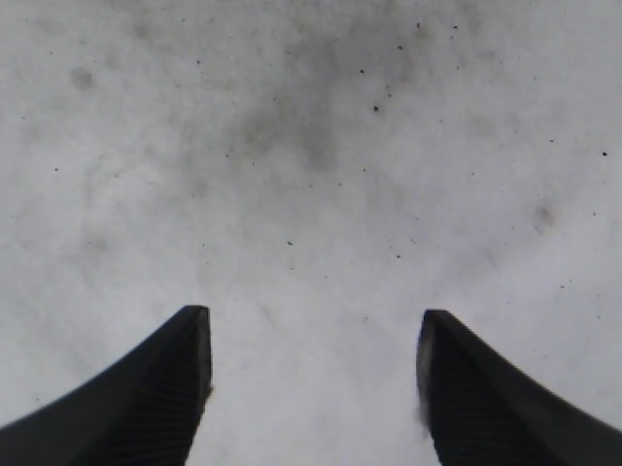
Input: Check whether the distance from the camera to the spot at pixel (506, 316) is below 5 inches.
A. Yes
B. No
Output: B.
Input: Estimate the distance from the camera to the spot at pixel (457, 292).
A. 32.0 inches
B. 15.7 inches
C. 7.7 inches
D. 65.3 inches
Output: C.
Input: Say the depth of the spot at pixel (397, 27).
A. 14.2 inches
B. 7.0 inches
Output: B.
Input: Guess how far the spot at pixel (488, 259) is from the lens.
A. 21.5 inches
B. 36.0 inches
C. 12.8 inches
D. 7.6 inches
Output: D.
